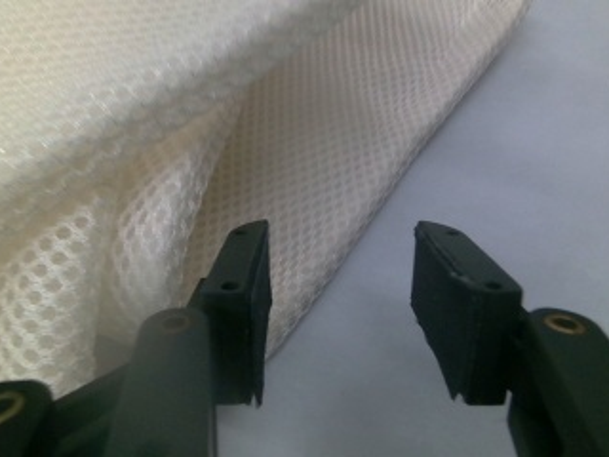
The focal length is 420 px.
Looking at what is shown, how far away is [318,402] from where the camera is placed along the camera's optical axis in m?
0.122

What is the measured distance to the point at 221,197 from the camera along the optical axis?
6.01 inches

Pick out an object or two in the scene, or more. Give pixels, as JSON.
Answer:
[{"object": "folded cream cloth", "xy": [94, 143]}]

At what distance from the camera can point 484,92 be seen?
17.8 centimetres

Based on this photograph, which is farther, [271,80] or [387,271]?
[271,80]

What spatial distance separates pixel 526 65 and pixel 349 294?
0.135 metres

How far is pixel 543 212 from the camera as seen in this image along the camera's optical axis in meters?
0.149

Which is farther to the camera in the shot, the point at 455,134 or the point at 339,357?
the point at 455,134

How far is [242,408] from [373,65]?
0.151 meters

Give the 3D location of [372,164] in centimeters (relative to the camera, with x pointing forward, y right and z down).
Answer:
(16.0, 2.6, -2.5)

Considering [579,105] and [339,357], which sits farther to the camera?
[579,105]

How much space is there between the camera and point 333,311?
0.135m

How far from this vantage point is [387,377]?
0.408 ft

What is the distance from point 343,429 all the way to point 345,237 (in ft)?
0.201

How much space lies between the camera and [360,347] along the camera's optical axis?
0.423 ft

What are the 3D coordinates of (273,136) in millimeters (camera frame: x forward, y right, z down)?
(168, -13, -37)

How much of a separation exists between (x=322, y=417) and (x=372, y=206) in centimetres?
7.3

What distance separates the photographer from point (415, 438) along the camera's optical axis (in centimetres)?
11.6
